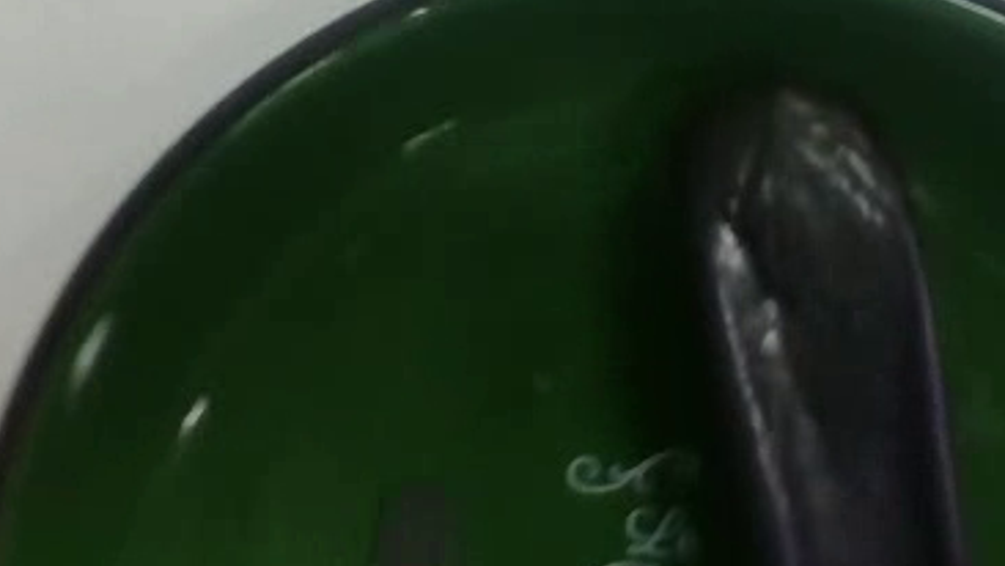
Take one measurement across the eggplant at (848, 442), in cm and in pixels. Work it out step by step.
Physical size ~ 3.5 cm
Edge pixels: (727, 460), (947, 428)
Size in the image = sqrt((947 - 727)**2 + (460 - 428)**2) = 222 px
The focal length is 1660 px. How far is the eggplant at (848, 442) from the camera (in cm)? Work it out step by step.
Distance from the camera = focal length * physical size / size in the image = 1660 * 3.5 / 222 = 26.2 cm
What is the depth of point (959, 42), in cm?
27.2
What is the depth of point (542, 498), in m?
0.284
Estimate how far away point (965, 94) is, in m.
0.276
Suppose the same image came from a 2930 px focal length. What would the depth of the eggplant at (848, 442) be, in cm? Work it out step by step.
Distance from the camera = focal length * physical size / size in the image = 2930 * 3.5 / 222 = 46.2 cm
